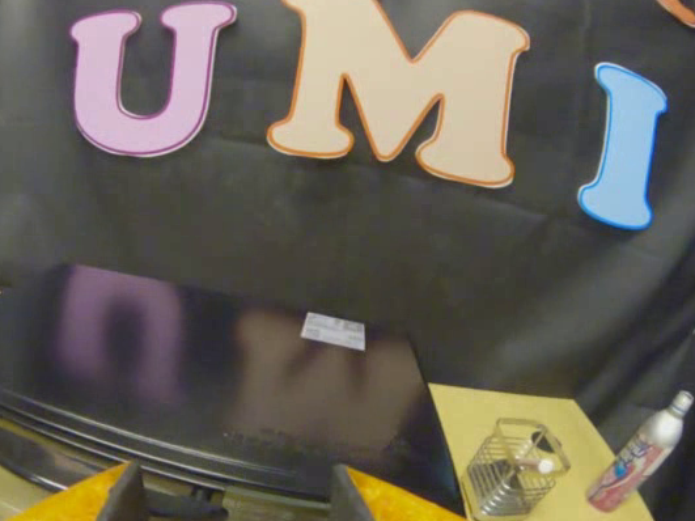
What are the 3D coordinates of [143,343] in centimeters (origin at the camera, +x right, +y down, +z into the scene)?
(-13.1, 6.1, 24.9)

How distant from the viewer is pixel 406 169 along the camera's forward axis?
61.7 cm

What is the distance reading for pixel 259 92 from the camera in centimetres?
59.7

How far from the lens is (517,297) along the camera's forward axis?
0.656 m

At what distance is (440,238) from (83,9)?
2.566 ft

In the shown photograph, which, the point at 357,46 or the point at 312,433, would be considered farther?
the point at 357,46

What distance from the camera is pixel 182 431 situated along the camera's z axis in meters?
0.177

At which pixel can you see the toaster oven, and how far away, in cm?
[178,393], 20.7 cm

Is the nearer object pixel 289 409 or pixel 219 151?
pixel 289 409

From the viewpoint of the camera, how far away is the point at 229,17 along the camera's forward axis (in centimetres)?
56.0

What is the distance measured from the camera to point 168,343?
10.11 inches

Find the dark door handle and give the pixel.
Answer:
[18,458]

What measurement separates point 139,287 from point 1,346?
14.7 centimetres

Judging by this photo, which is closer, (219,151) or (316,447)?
(316,447)

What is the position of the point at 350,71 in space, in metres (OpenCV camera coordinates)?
(0.018, -0.318, 0.578)

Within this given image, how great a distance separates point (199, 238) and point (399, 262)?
31.9cm

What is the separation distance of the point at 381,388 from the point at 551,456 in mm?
275

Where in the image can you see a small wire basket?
[513,469]

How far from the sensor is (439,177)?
61.7cm

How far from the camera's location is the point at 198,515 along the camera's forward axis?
14.3 cm

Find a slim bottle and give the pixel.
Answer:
[639, 453]

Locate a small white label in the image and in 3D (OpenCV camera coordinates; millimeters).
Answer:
(331, 330), at (-11, 62, 332)
